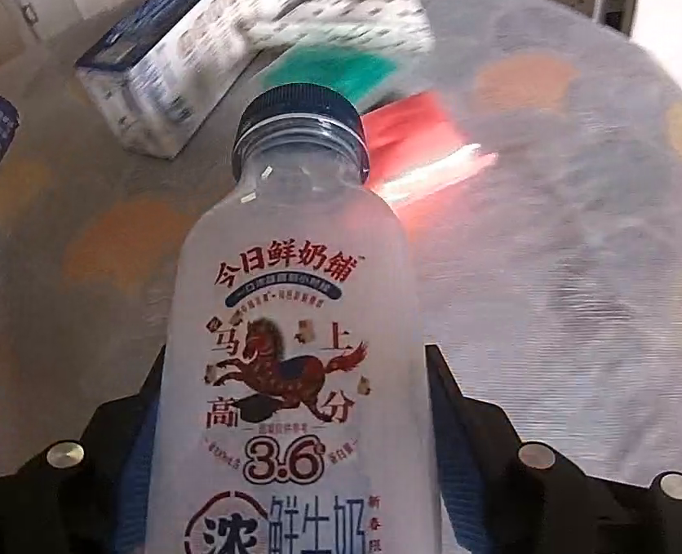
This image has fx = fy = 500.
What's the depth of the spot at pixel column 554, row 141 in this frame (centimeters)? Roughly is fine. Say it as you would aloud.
Nineteen centimetres.
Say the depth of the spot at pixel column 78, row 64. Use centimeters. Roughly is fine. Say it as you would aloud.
Eighteen centimetres.
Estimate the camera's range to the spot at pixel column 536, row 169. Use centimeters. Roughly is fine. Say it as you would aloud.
Nineteen centimetres.
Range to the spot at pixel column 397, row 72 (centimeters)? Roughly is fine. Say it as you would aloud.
Twenty-three centimetres.
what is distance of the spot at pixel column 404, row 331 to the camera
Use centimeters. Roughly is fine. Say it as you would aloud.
Ten centimetres.
